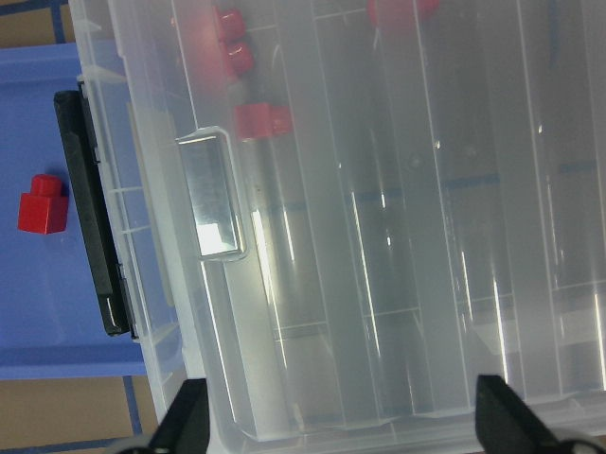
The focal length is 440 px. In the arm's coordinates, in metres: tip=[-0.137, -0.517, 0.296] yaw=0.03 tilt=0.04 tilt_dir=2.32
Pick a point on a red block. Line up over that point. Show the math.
Red block: at (43, 207)
Going straight down, the gripper lands at: (327, 260)
Gap right in the picture: about -0.278 m
Gap up in the picture: about 0.062 m
Picture right, in the arm's axes = (cos(yaw), sin(yaw)) = (cos(0.03), sin(0.03)) = (1.000, 0.030)
Picture up, in the arm's axes = (-sin(yaw), cos(yaw)) = (-0.030, 1.000)
Move = gap right * picture right + gap up * picture up = -0.278 * (1.000, 0.030) + 0.062 * (-0.030, 1.000) = (-0.280, 0.054) m
New position = tip + move = (-0.137, -0.517) + (-0.280, 0.054) = (-0.417, -0.463) m
Length of the move = sqrt((-0.280)^2 + 0.054^2) = 0.285 m
Lined up before moving (within 0.02 m)? 0.285 >= 0.02, so no
